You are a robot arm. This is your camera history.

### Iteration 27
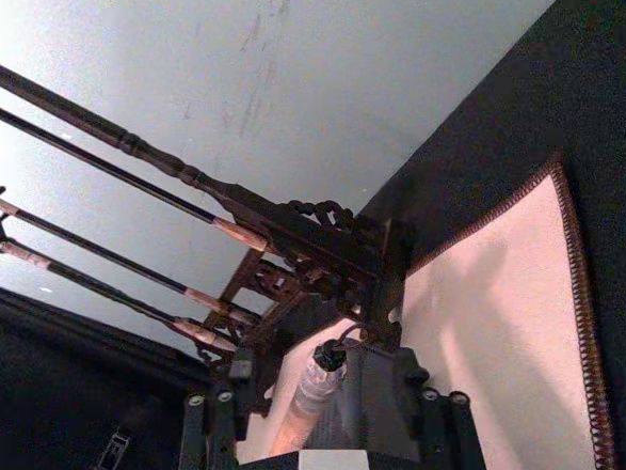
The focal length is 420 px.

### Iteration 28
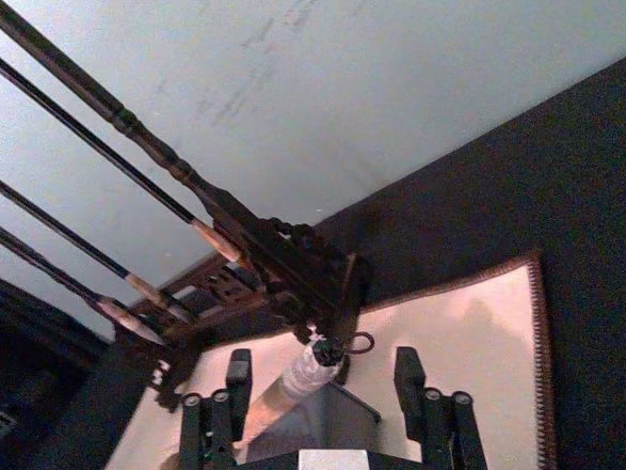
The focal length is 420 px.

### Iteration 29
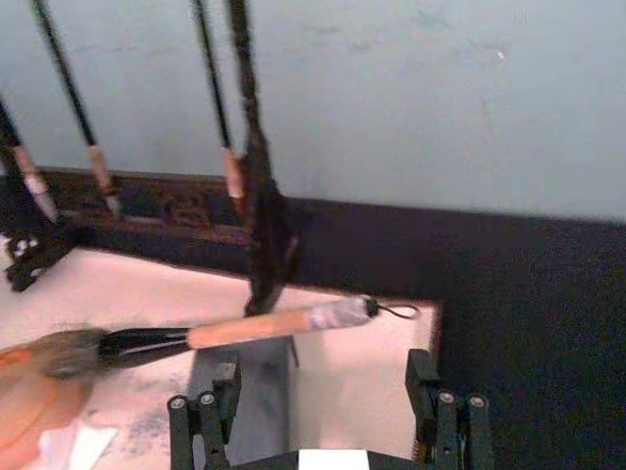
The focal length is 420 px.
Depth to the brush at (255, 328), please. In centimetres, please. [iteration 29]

About 23.1 cm from the camera.

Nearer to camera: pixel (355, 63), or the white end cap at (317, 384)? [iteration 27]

The white end cap at (317, 384) is closest.


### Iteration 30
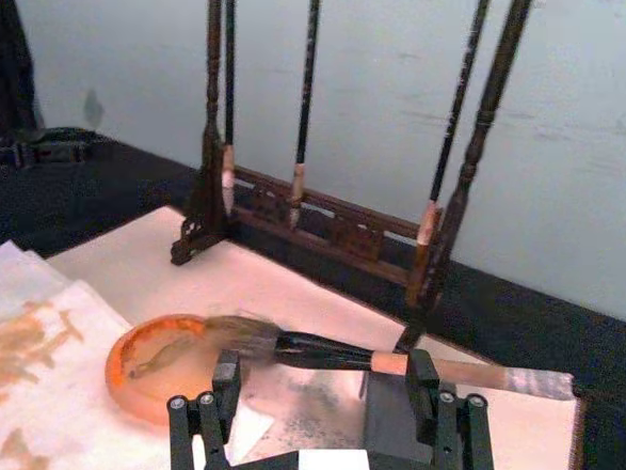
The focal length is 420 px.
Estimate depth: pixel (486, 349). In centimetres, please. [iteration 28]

21.2 cm from the camera.

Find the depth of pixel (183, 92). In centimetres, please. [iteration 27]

It's 42.5 cm away.

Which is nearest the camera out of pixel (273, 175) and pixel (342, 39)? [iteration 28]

Going with pixel (342, 39).

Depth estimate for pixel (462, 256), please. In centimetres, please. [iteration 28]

I'd estimate 27.6 cm.

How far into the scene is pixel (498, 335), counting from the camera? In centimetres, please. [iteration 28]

21.2 cm, roughly.

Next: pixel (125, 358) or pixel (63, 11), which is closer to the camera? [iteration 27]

pixel (63, 11)

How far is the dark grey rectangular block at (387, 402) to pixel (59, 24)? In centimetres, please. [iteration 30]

Around 87.4 cm, point to point.

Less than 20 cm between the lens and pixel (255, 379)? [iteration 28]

Nope

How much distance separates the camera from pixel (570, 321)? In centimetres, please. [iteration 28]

19.4 cm or so.

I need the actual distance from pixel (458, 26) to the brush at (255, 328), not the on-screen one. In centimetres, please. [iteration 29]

Around 30.6 cm, point to point.

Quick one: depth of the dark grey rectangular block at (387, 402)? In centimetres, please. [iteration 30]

Roughly 26.8 cm from the viewpoint.

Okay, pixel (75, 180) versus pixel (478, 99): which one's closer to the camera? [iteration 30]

Pixel (478, 99) sits closer.

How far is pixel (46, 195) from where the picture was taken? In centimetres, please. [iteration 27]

The camera is 65.2 cm from pixel (46, 195).

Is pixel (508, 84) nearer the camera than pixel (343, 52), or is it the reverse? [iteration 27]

Pixel (508, 84) is closer.

